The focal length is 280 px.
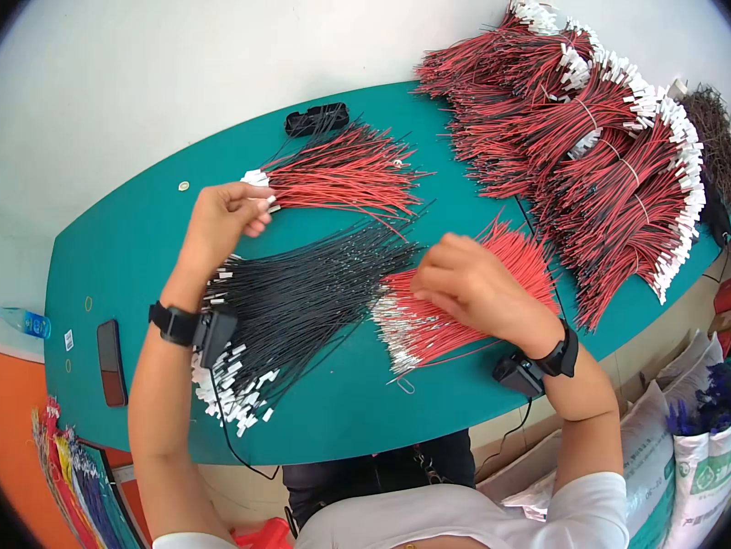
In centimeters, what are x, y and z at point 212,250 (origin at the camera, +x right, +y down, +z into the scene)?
(-15.0, -2.2, 24.5)

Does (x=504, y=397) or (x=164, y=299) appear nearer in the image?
(x=164, y=299)

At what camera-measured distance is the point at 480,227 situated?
1.186 ft

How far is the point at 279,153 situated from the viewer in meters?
0.392

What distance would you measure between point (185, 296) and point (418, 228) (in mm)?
290

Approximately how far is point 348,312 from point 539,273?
0.256 m

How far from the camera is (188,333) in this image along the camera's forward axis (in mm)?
239

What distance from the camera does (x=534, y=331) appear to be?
0.225 m

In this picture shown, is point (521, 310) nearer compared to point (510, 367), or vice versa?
point (521, 310)

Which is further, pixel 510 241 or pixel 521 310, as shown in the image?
pixel 510 241

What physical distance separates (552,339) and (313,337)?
0.864 ft

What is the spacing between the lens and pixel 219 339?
26.3 centimetres

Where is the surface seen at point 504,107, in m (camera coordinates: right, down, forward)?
(0.221, -0.264, 0.348)

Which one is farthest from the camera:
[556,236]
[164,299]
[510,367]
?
[556,236]

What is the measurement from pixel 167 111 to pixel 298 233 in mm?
491

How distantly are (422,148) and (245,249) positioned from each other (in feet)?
1.018

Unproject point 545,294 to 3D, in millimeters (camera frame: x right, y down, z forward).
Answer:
(234, 28, 312)

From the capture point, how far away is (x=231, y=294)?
33.3cm

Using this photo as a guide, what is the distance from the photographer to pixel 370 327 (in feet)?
1.084

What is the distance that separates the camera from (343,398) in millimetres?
310

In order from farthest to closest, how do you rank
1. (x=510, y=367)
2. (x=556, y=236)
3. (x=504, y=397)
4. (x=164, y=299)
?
(x=556, y=236) > (x=504, y=397) > (x=510, y=367) > (x=164, y=299)

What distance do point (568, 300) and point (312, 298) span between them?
34.4cm

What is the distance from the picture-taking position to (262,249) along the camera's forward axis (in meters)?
0.372
